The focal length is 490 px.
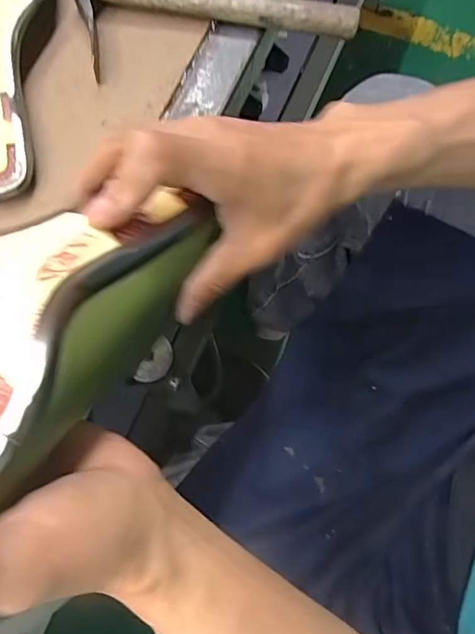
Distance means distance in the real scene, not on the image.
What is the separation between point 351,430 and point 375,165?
0.24 m

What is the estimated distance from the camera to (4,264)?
0.582ft

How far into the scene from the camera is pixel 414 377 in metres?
0.41

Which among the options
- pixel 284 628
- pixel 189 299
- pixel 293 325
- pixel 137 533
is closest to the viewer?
pixel 137 533

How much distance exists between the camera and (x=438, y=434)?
0.41m

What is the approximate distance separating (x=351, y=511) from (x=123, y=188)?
1.191ft

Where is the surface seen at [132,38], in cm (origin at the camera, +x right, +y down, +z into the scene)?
(-8.7, -22.9, 41.6)

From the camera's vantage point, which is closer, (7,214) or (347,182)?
(347,182)

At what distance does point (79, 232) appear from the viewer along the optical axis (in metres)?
0.21

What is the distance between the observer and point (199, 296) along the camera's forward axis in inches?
10.04

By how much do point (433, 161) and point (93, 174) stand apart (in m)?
0.18

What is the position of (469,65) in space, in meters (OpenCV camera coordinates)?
(0.654, -0.703, 1.432)

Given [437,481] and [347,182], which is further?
[437,481]

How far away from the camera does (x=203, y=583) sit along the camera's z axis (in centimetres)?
18.9

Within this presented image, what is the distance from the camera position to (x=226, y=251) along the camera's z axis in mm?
254

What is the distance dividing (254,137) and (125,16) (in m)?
0.27

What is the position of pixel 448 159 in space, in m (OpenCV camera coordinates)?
(0.117, -0.086, 0.277)

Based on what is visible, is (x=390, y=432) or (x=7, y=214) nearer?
(x=7, y=214)

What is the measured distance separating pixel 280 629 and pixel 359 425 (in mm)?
242

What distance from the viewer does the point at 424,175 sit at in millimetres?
282

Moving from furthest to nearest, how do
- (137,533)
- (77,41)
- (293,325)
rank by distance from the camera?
(293,325), (77,41), (137,533)

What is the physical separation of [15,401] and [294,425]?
345 millimetres

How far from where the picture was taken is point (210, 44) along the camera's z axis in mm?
414
